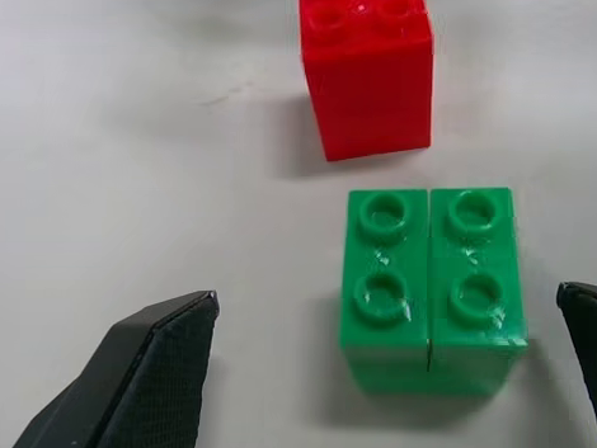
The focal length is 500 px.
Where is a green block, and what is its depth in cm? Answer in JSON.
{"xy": [384, 297], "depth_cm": 9.0}
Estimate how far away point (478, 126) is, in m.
0.14
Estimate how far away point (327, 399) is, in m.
0.11
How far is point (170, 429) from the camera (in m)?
0.07
